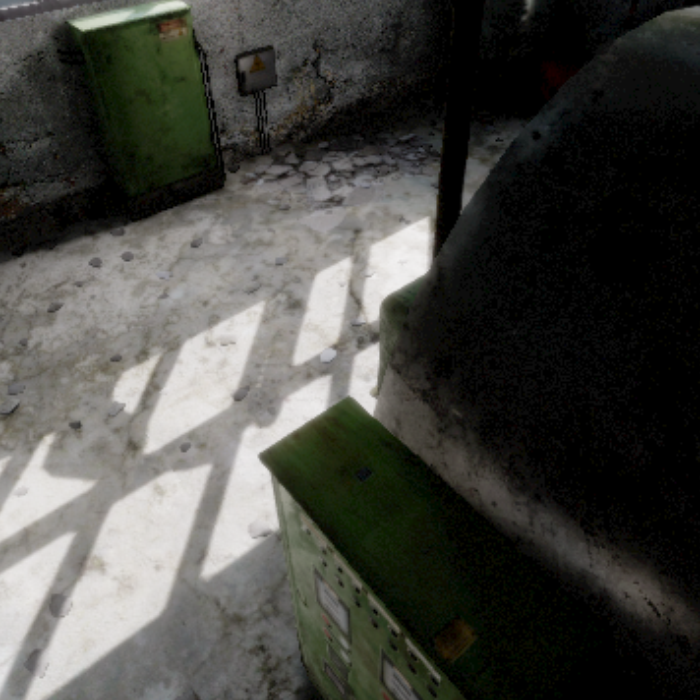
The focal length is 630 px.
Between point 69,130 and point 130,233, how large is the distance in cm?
144

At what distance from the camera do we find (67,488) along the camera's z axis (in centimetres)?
547

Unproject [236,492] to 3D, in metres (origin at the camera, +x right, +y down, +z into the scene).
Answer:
(-0.95, 1.18, 5.42)

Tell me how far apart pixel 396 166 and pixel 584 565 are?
7774mm

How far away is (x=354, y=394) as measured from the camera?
20.2 feet

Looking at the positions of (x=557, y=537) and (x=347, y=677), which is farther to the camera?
(x=347, y=677)

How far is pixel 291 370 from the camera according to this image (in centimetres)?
639

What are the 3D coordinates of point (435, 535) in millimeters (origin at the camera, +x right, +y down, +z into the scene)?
(317, 681, 2416)

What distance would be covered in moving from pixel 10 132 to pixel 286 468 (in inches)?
260

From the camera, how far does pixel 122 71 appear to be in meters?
7.14

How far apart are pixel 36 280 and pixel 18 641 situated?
14.2 ft

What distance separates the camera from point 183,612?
4743mm

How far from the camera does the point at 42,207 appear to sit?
792 cm

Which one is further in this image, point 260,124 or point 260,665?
point 260,124

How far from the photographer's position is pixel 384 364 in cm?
577

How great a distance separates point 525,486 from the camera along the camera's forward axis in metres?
2.52

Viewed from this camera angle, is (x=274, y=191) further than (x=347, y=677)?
Yes

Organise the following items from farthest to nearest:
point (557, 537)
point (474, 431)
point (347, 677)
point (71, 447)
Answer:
point (71, 447)
point (347, 677)
point (474, 431)
point (557, 537)

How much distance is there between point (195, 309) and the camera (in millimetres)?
7072

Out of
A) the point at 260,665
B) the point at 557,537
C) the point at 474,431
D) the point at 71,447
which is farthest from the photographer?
the point at 71,447

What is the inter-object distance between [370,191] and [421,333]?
640cm

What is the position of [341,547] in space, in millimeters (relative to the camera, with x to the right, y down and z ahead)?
(-34, 716, 2392)

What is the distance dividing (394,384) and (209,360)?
12.9 feet
